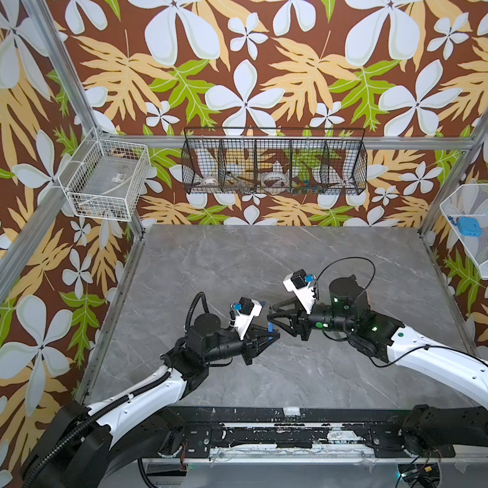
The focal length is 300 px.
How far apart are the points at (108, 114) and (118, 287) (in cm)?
58.9
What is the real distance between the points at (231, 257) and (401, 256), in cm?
65.5
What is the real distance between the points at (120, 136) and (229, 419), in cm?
91.2
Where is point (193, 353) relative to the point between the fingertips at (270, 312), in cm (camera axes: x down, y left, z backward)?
7.5, 16.8, 7.0
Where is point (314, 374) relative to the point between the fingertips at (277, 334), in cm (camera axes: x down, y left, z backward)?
14.5, -11.2, -11.1
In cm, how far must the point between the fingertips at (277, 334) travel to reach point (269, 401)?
21.5
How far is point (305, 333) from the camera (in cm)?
64.3
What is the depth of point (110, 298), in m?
1.061
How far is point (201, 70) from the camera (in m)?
0.804
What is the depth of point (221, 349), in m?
0.677
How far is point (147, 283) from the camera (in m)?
1.070
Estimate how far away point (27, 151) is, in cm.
68.1
